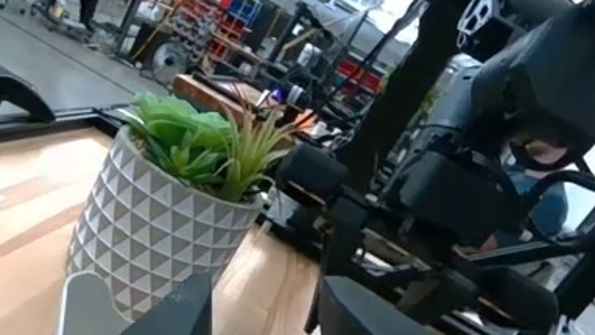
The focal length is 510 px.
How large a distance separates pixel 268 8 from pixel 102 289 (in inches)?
173.58

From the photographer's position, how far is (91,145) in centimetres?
66.8

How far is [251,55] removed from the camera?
4.372 meters

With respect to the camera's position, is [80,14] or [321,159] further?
[80,14]

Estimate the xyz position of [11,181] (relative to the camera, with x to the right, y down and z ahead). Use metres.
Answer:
(-0.281, 0.012, 0.464)

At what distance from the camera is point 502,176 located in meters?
0.284

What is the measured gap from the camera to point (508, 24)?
1.100 ft

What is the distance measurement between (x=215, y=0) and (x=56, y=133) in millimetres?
4058

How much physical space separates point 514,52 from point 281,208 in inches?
21.07

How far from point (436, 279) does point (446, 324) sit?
0.472 meters

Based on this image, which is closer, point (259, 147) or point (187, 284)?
point (187, 284)

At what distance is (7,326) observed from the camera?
0.973 ft

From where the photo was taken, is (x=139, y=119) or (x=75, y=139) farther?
(x=75, y=139)

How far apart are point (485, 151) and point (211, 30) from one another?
435.7cm

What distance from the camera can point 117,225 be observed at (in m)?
0.356

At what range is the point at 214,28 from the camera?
4.429 meters

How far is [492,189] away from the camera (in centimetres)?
28.6

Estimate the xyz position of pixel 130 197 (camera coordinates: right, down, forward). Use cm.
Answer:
(-12.1, 2.1, 35.1)

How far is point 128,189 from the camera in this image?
35.1 centimetres

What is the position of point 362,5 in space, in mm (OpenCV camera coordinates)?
(530, -1378, 4584)

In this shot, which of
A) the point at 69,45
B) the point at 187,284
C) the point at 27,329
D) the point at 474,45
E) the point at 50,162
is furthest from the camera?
the point at 69,45

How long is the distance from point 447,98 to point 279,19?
4.262 metres

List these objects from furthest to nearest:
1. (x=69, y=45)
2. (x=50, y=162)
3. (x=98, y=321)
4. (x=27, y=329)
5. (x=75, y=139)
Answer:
(x=69, y=45) → (x=75, y=139) → (x=50, y=162) → (x=27, y=329) → (x=98, y=321)
